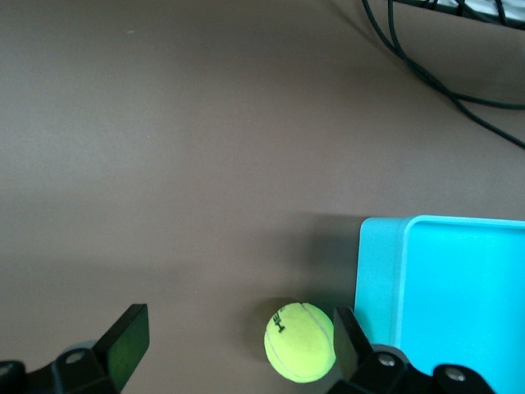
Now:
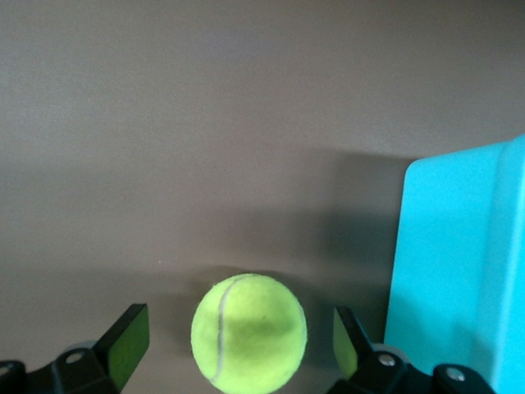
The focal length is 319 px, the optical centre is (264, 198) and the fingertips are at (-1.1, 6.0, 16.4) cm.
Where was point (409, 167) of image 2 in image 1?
[362, 224]
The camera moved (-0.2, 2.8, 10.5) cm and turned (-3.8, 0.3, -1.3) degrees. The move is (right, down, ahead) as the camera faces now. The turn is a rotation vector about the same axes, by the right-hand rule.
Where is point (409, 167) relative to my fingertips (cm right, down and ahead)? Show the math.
Same point in image 1: (362, 224)
Lens distortion: small
Corrected for the turn = (362, 224) rotated by (3.8, -0.3, 1.3) degrees = (359, 205)
Parallax in x = 359 − 409 = -50 px
Pixels from centre = 359 − 264 = 95 px
Depth = (focal length × move right − pixels from centre × move ahead) ÷ parallax = (319 × (-0.2) − 95 × 10.5) ÷ (-50) = (-63.8 − 997.5) ÷ (-50) = -1061.3 ÷ (-50) = 21.2 cm
Right of the camera = (x − centre x) × depth ÷ focal length = (409 − 264) × 21.2 ÷ 319 = 9.6 cm
Down from the camera = (y − centre y) × depth ÷ focal length = (167 − 198) × 21.2 ÷ 319 = -2.1 cm
Offset = (right, down, depth) − fingertips = (9.6, -2.1, 21.2) − (-1.1, 6.0, 16.4) = (10.7, -8.1, 4.8) cm
If I closed now, would that point be between the fingertips? no
